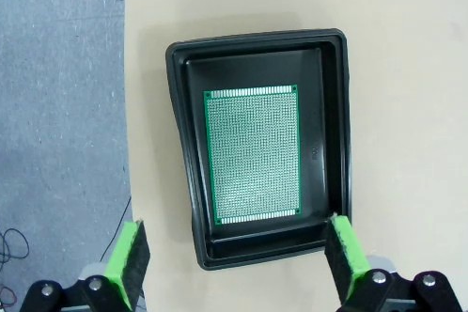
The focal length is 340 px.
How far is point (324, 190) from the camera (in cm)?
30.1
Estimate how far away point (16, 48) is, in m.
1.00
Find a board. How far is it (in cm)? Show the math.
Location: (252, 155)
Opposite edges: (250, 88), (258, 219)
Apparent size = sqrt((258 - 250)^2 + (219 - 88)^2) = 131 px
Real size ≈ 11.8 cm
Depth = focal length * real size / apparent size = 340 * 11.8 / 131 = 30.6 cm
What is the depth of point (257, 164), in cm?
28.9
